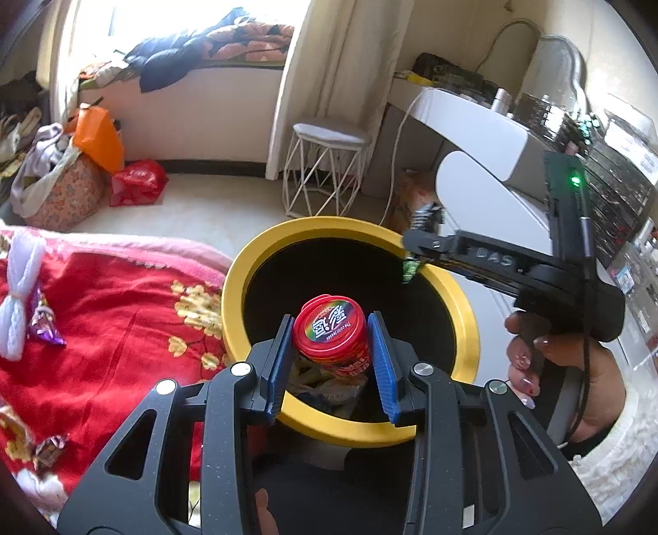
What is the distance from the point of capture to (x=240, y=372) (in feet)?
0.243

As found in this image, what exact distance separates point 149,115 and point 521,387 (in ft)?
5.475

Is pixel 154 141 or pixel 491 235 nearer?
pixel 491 235

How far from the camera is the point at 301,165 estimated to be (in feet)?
3.215

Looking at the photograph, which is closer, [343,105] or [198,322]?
[198,322]

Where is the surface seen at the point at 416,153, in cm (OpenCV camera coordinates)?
(48.4, -60.0, 124.8)

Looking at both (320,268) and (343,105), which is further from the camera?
(343,105)

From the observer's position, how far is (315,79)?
928mm

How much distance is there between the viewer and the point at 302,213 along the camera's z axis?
1182mm

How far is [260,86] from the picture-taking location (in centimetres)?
101.1

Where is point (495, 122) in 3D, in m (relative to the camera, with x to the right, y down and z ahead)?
(0.396, -0.333, 0.439)

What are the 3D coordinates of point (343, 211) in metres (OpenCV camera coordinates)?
(0.068, -0.242, 1.188)

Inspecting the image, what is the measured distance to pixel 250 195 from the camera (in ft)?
4.112

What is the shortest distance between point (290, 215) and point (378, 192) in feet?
1.903

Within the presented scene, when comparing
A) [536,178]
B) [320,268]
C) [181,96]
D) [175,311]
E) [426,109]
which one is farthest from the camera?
[181,96]

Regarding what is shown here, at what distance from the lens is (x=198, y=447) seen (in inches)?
5.13

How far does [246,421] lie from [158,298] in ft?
0.659

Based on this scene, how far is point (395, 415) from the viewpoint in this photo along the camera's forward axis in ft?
0.208

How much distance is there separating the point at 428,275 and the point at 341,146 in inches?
29.59

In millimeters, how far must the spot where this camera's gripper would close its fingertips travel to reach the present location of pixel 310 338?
26

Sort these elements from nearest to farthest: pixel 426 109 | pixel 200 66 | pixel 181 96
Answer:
pixel 426 109 < pixel 200 66 < pixel 181 96

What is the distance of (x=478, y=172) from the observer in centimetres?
52.2

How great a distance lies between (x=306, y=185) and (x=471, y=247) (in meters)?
1.316

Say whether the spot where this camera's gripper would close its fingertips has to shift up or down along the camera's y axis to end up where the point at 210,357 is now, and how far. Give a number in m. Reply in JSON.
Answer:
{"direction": "down", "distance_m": 0.048}

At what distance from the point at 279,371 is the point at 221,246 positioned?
3.224 ft

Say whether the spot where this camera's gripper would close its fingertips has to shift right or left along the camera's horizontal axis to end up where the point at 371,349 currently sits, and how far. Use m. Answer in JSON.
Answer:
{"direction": "right", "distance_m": 0.019}

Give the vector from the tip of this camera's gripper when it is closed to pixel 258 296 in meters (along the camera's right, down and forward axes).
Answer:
(-0.072, 0.001, 0.124)
